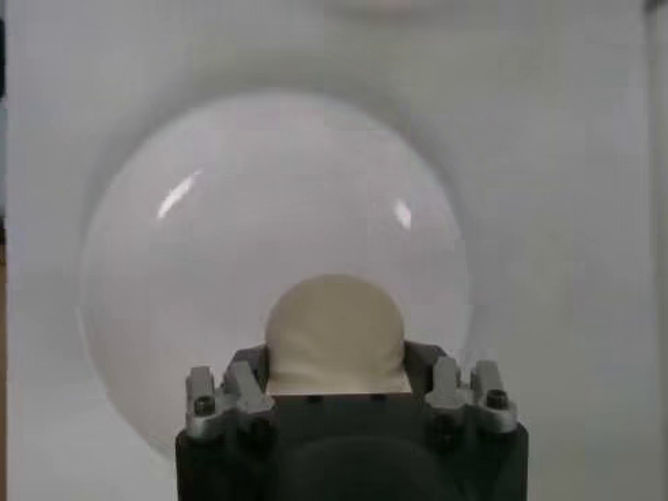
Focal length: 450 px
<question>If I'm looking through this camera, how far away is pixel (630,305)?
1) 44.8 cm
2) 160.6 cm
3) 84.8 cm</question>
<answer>1) 44.8 cm</answer>
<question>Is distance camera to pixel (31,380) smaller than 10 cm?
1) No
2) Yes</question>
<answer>1) No</answer>
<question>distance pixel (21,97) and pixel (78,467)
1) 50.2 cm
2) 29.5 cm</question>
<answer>2) 29.5 cm</answer>
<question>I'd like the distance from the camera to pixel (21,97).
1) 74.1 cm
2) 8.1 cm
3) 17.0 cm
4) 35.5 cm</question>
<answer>4) 35.5 cm</answer>
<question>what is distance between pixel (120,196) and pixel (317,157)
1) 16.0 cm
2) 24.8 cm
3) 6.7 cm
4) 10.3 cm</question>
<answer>1) 16.0 cm</answer>
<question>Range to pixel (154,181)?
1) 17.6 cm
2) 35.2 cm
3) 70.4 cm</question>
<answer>2) 35.2 cm</answer>
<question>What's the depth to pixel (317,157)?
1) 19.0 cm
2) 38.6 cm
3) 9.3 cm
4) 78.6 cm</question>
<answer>2) 38.6 cm</answer>
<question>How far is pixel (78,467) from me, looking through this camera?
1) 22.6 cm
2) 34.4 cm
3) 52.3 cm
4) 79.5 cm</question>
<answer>2) 34.4 cm</answer>
